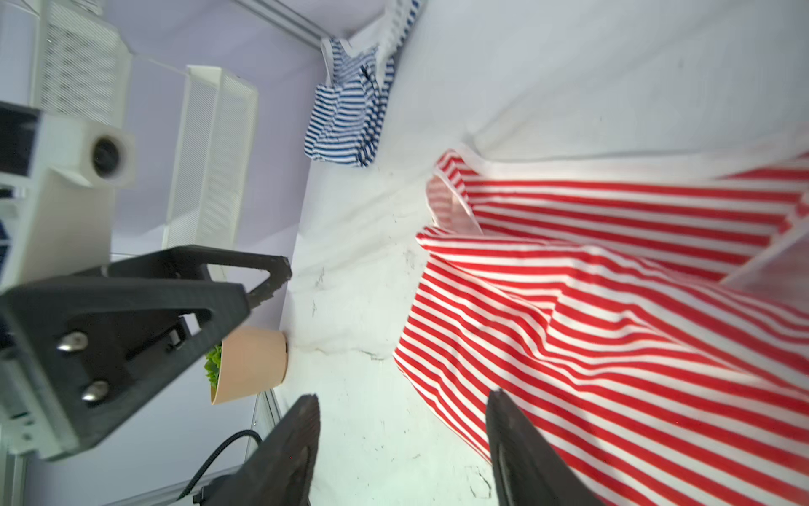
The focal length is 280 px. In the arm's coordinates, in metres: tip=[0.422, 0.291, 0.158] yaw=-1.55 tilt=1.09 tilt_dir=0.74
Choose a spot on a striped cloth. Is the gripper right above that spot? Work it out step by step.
Striped cloth: at (346, 120)
Spot straight below the gripper: (560, 378)
Error right in the picture ≈ -0.257 m
Error up in the picture ≈ 0.310 m
Picture right, in the arm's axes = (cos(yaw), sin(yaw)) = (cos(-1.55), sin(-1.55)) = (0.021, -1.000)
Picture up, in the arm's axes = (-sin(yaw), cos(yaw)) = (1.000, 0.021)
Move = error right × picture right + error up × picture up = -0.257 × (0.021, -1.000) + 0.310 × (1.000, 0.021) = (0.305, 0.264) m
Target = tip + move = (0.422, 0.291) + (0.305, 0.264) = (0.727, 0.555) m
Distance to move = √(0.305² + 0.264²) = 0.403 m
Lined up (within 0.02 m)? 0.403 ≥ 0.02, so no
